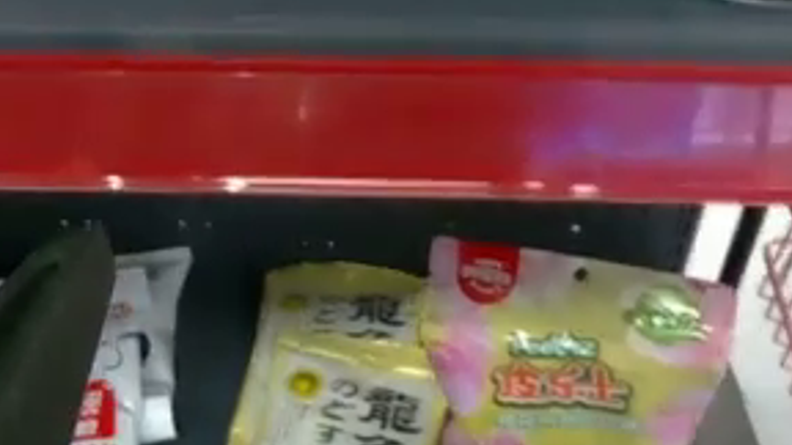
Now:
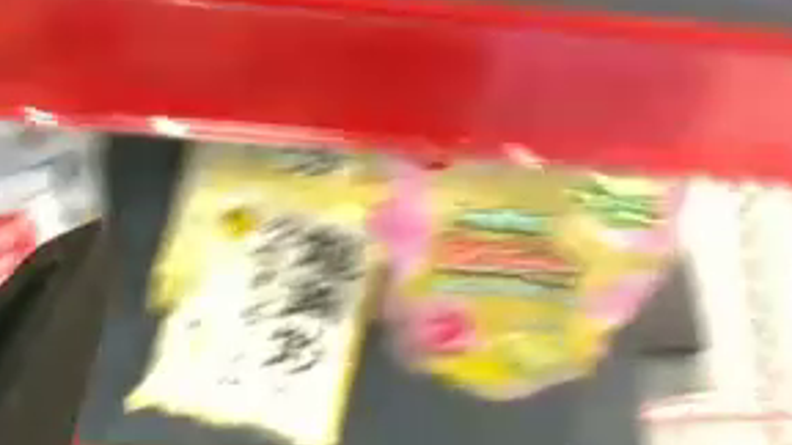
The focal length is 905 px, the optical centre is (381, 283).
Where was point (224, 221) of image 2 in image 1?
[292, 383]
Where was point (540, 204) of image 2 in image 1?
[591, 328]
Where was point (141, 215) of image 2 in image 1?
[216, 388]
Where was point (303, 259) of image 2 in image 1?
[366, 416]
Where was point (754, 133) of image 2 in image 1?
[758, 158]
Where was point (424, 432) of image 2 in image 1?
out of view
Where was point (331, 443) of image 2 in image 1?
out of view
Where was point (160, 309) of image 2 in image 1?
out of view
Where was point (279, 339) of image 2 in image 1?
out of view
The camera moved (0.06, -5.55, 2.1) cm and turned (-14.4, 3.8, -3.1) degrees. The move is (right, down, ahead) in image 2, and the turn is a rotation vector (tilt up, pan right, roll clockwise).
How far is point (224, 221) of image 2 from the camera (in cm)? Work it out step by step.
Match in image 1: (292, 383)
Lens distortion: small
Without the rotation = (292, 383) rotated by (14.4, -3.8, 3.1) degrees = (231, 147)
Disparity in y = 147 - 221 = -74 px
Pixels from centre = 147 - 283 = -136 px
Depth = (focal length × move down - pixels from centre × move ahead) / disparity = (905 × (-5.55) - (-136) × 2.1) / (-74) = (-5022.75 - (-285.6)) / (-74) = -4737.15 / (-74) = 64.0 cm
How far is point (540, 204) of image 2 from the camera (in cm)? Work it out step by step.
Match in image 1: (591, 328)
Lens distortion: small
Without the rotation = (591, 328) rotated by (14.4, -3.8, 3.1) degrees = (535, 109)
Disparity in y = 109 - 204 = -95 px
Pixels from centre = 109 - 283 = -174 px
Depth = (focal length × move down - pixels from centre × move ahead) / disparity = (905 × (-5.55) - (-174) × 2.1) / (-95) = (-5022.75 - (-365.4)) / (-95) = -4657.35 / (-95) = 49.0 cm
